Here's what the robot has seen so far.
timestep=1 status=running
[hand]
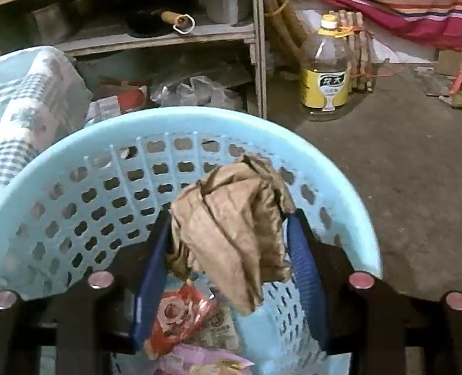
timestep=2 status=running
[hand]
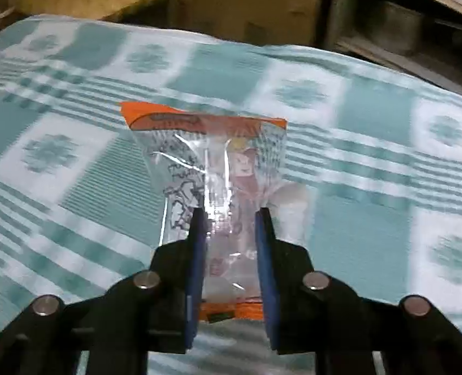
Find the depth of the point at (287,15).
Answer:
Along the camera's viewing axis, the point at (287,15) is 54.7 centimeters out.
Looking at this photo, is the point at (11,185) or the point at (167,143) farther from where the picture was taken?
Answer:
Between the point at (11,185) and the point at (167,143), the more distant from the lens is the point at (11,185).
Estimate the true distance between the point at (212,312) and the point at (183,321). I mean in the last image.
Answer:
Going straight from the point at (212,312) to the point at (183,321) covers 5.1 centimeters.
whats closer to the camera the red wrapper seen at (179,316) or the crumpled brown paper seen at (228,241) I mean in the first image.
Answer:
Of the crumpled brown paper seen at (228,241) and the red wrapper seen at (179,316), the one nearer the lens is the crumpled brown paper.
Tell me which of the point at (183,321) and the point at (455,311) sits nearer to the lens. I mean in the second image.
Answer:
Measured from the camera, the closer of the point at (183,321) and the point at (455,311) is the point at (183,321).
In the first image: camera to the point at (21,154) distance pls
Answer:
The point at (21,154) has a depth from the camera of 27.4 centimeters.
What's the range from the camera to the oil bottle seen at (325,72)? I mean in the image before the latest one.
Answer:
From the lens, the oil bottle seen at (325,72) is about 92.2 centimeters away.
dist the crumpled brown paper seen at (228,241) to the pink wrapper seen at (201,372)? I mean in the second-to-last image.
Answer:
The distance separating the crumpled brown paper seen at (228,241) and the pink wrapper seen at (201,372) is roughly 25.9 centimeters.
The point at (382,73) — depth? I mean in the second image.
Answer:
The camera is separated from the point at (382,73) by 31.7 centimeters.
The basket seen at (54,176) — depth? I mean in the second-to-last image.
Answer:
Seen from the camera, the basket seen at (54,176) lies at a depth of 23.4 centimeters.
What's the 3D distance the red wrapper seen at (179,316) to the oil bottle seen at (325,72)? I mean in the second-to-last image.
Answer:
The distance of the red wrapper seen at (179,316) from the oil bottle seen at (325,72) is about 82.6 centimeters.
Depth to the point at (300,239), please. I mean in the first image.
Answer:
The z-distance from the camera to the point at (300,239) is 10.4 centimeters.
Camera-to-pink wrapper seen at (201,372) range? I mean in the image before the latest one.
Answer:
The pink wrapper seen at (201,372) appears at a camera distance of 29.8 centimeters.
